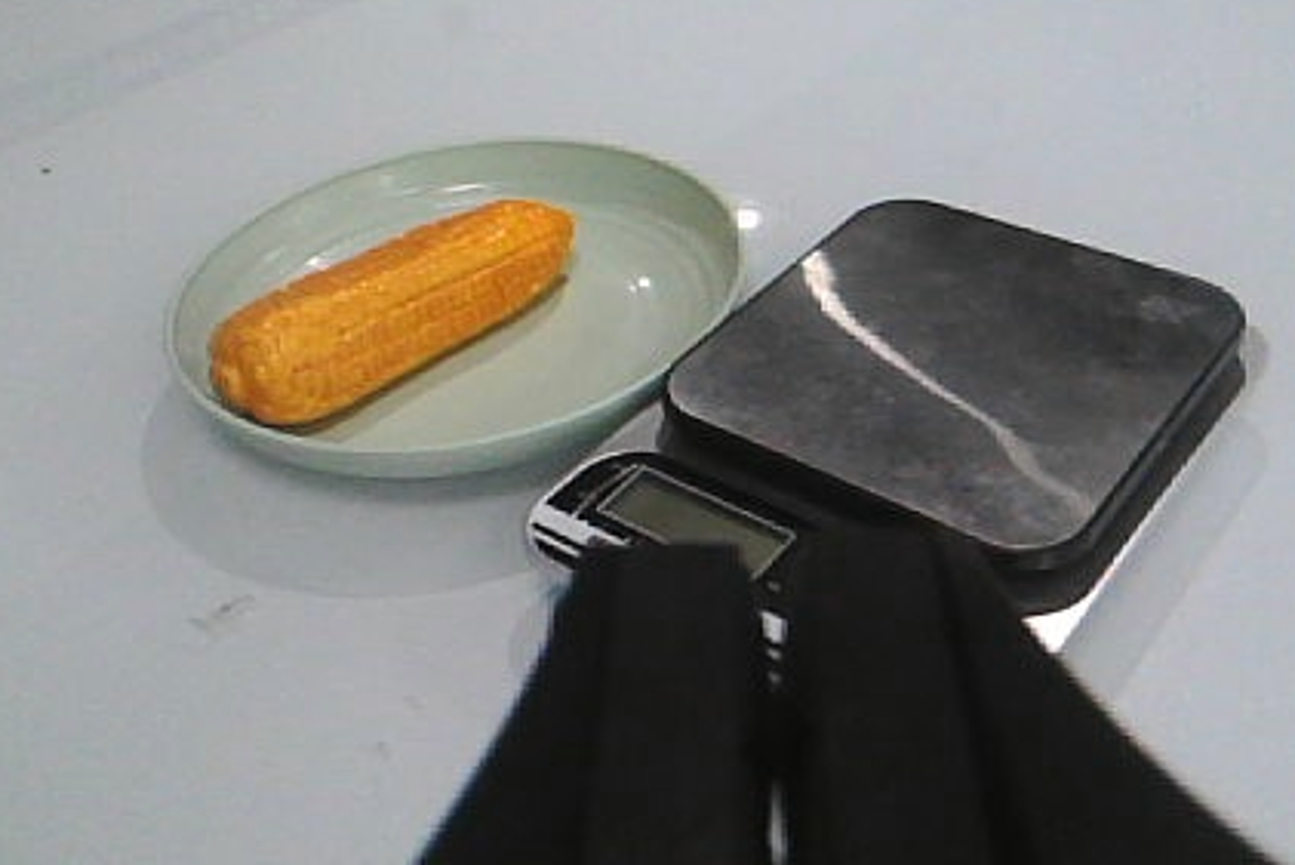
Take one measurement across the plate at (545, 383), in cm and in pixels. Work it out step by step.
Actual span ≈ 19.1 cm
Edge pixels: (175, 366), (739, 253)
Span in pixels = √((739 − 175)² + (366 − 253)²) = 575 px
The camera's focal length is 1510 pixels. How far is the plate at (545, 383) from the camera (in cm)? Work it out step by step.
Depth = focal length × actual span ÷ span in pixels = 1510 × 19.1 ÷ 575 = 50.2 cm
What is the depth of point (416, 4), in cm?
82.3
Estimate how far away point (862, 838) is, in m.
0.078
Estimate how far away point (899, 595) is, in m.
0.099
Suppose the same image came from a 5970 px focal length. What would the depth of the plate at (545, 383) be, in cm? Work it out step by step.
Depth = focal length × actual span ÷ span in pixels = 5970 × 19.1 ÷ 575 = 198.3 cm
